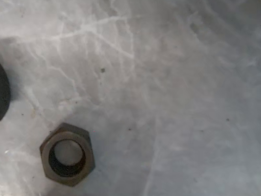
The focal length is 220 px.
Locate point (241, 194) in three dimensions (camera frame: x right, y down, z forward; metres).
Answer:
(0.046, 0.040, 0.111)

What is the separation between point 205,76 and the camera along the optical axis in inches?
4.12

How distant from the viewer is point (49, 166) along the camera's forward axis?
81mm

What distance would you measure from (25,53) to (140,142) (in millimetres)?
61

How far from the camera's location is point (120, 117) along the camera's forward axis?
0.098 metres

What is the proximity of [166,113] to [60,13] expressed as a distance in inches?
2.35

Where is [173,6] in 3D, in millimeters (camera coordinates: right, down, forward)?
(16, -34, 100)

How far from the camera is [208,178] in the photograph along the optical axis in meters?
0.108

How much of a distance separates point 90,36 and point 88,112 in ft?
0.098

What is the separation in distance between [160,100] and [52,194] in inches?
2.42

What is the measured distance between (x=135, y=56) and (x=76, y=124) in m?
0.037

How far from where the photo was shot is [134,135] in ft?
0.326

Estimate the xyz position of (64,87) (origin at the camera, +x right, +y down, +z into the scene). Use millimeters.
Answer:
(-28, -4, 92)

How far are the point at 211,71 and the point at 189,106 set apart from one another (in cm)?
1.6

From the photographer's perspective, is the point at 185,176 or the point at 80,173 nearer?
the point at 80,173

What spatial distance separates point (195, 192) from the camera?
107mm

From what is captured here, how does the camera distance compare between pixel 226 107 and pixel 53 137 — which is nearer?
pixel 53 137

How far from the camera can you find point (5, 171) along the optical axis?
8.7 centimetres

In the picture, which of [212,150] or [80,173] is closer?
[80,173]

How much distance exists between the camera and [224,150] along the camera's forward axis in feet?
0.355

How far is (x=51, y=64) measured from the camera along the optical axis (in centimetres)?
9.0
